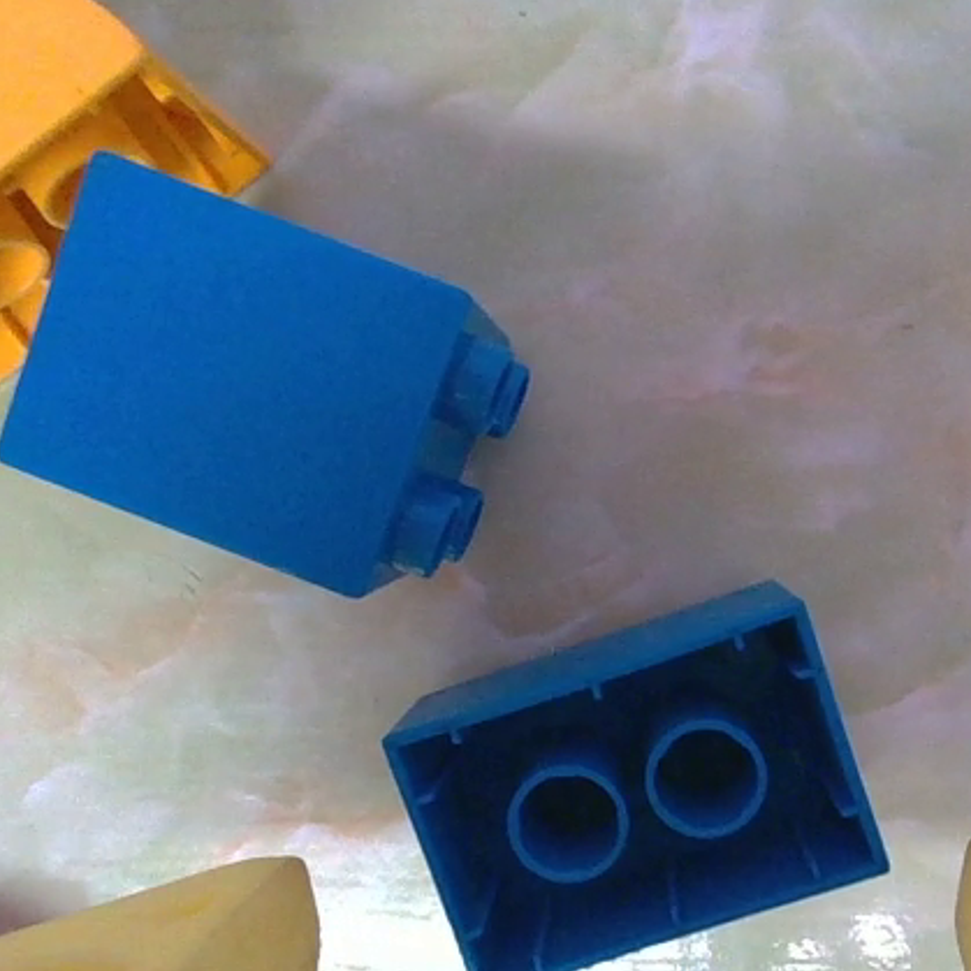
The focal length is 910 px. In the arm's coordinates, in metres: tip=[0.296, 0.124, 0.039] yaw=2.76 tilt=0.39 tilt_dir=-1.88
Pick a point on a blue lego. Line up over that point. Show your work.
Blue lego: at (650, 784)
Going straight down, the gripper lands at: (637, 847)
Error right in the picture ≈ 0.001 m
Error up in the picture ≈ 0.010 m
Picture right, in the arm's axes = (cos(yaw), sin(yaw)) = (cos(2.76), sin(2.76)) = (-0.928, 0.372)
Picture up, in the arm's axes = (-sin(yaw), cos(yaw)) = (-0.372, -0.928)
Move = error right * picture right + error up * picture up = 0.001 * (-0.928, 0.372) + 0.010 * (-0.372, -0.928) = (-0.005, -0.009) m
Goal = tip + move = (0.296, 0.124) + (-0.005, -0.009) = (0.291, 0.115) m
Length of the move = sqrt((-0.005)^2 + (-0.009)^2) = 0.010 m
Lined up already (within 0.02 m)? 0.010 < 0.02, so yes
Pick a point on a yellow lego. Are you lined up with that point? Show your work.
Yellow lego: at (5, 77)
Going straight down, the gripper lands at: (637, 847)
Error right in the picture ≈ -0.057 m
Error up in the picture ≈ 0.082 m
Picture right, in the arm's axes = (cos(yaw), sin(yaw)) = (cos(2.76), sin(2.76)) = (-0.928, 0.372)
Picture up, in the arm's axes = (-sin(yaw), cos(yaw)) = (-0.372, -0.928)
Move = error right * picture right + error up * picture up = -0.057 * (-0.928, 0.372) + 0.082 * (-0.372, -0.928) = (0.022, -0.097) m
Goal = tip + move = (0.296, 0.124) + (0.022, -0.097) = (0.318, 0.027) m
Length of the move = sqrt(0.022^2 + (-0.097)^2) = 0.099 m
Lined up (within 0.02 m)? 0.099 >= 0.02, so no
